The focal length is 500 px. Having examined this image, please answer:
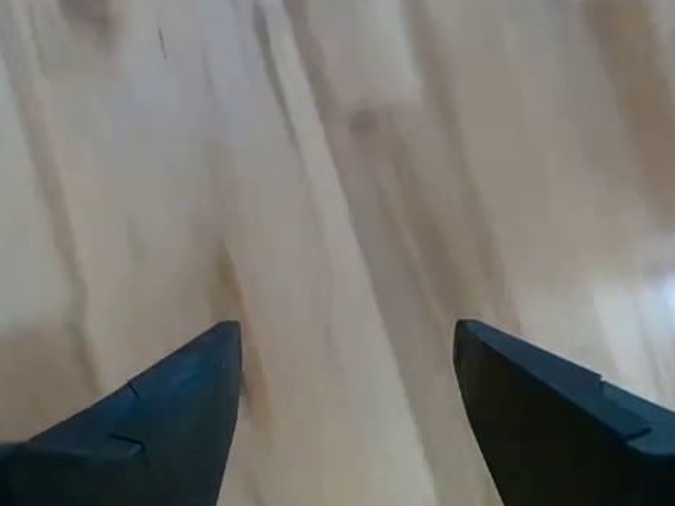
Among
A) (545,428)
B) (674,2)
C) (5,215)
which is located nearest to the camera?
(545,428)

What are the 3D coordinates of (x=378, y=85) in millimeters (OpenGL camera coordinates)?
(15, 62, -185)

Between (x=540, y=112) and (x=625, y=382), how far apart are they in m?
0.111

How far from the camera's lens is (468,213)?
0.615 ft

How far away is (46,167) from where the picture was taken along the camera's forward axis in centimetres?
14.6

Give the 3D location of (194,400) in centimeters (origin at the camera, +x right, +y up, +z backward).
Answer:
(-2.1, -2.2, -7.2)

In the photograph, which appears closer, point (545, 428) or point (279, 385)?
point (545, 428)

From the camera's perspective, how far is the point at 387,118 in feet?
0.603

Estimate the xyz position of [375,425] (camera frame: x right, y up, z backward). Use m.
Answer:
(0.012, -0.057, -0.164)

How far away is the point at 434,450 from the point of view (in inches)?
6.66

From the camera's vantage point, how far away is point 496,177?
0.635 feet

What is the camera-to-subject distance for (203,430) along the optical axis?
0.077 metres

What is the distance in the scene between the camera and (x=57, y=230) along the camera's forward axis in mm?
144

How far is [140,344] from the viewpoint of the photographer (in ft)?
0.481

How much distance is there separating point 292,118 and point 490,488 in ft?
0.474

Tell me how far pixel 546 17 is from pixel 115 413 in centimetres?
22.6

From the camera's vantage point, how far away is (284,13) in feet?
0.584

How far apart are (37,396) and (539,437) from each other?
0.131 m

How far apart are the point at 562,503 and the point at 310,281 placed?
10.6 cm

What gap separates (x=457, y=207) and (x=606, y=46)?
0.355ft

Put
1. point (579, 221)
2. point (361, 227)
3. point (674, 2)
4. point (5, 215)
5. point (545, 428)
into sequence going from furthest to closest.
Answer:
point (674, 2) → point (579, 221) → point (361, 227) → point (5, 215) → point (545, 428)

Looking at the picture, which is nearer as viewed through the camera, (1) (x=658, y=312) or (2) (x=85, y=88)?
(2) (x=85, y=88)

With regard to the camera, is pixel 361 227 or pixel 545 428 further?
pixel 361 227
